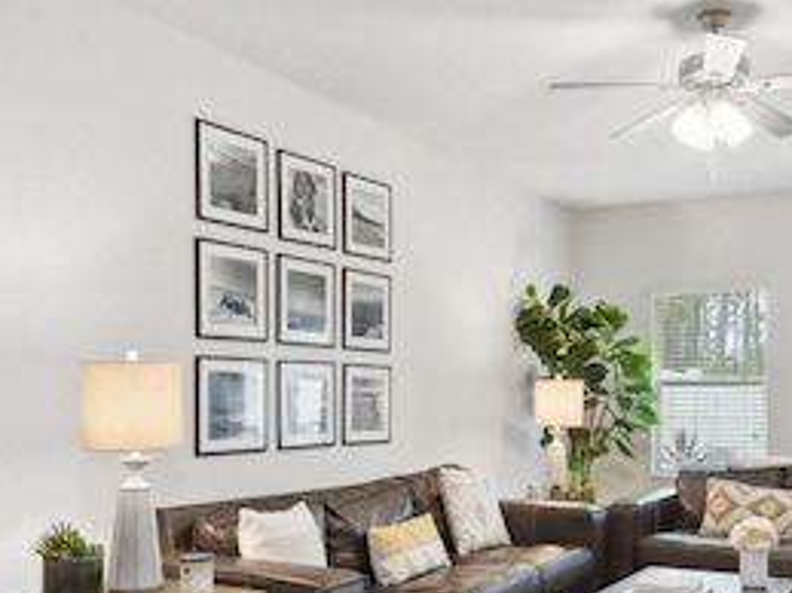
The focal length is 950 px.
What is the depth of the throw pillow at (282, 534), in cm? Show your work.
Endpoints: (236, 534), (324, 534)
True size: about 33.6 cm
Size in pixels = 324 - 236 = 88 px
Depth = focal length * true size / size in pixels = 950 * 33.6 / 88 = 362.7 cm
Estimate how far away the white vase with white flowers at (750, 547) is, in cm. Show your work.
Endpoints: (747, 515), (766, 586)
True size: about 28.9 cm
Size in pixels = sqrt((766 - 747)^2 + (586 - 515)^2) = 73 px
Depth = focal length * true size / size in pixels = 950 * 28.9 / 73 = 376.1 cm
